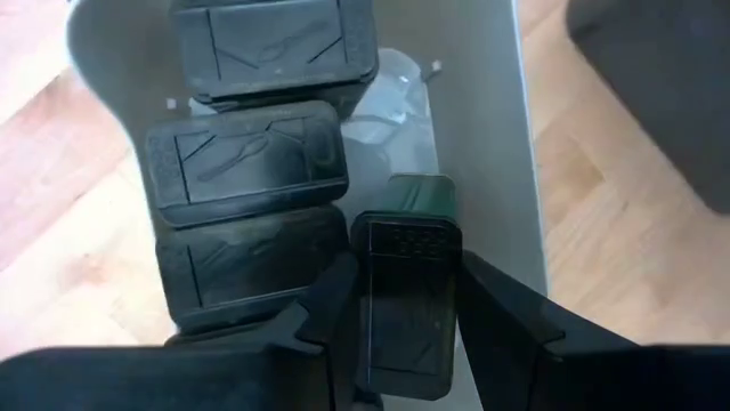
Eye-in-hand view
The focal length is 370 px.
the surface at (656, 31) range from camera: 16.9 centimetres
the surface at (10, 231) z-depth: 17.8 centimetres
larger camera distance the surface at (309, 295) or the surface at (372, 236): the surface at (372, 236)
sensor-to-surface at (64, 209) distance: 18.1 centimetres
the surface at (503, 67) depth: 13.4 centimetres
